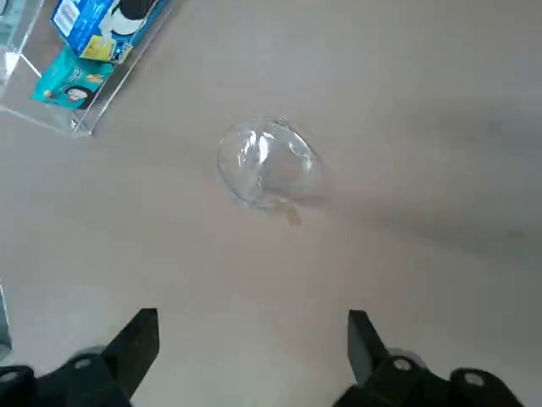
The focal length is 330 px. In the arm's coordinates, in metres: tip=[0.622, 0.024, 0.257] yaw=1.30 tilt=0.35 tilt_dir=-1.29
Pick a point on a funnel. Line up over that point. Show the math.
Funnel: at (269, 165)
Going straight down, the gripper lands at: (333, 187)
Offset right in the picture ≈ -0.080 m
Offset up in the picture ≈ 0.021 m
Picture right, in the arm's axes = (cos(yaw), sin(yaw)) = (cos(1.30), sin(1.30)) = (0.267, 0.964)
Picture up, in the arm's axes = (-sin(yaw), cos(yaw)) = (-0.964, 0.267)
Move = offset right × picture right + offset up × picture up = -0.080 × (0.267, 0.964) + 0.021 × (-0.964, 0.267) = (-0.042, -0.072) m
Target = tip + move = (0.622, 0.024) + (-0.042, -0.072) = (0.580, -0.048) m
Distance to move = √((-0.042)² + (-0.072)²) = 0.083 m
Lined up to begin with (within 0.02 m)? 0.083 ≥ 0.02, so no
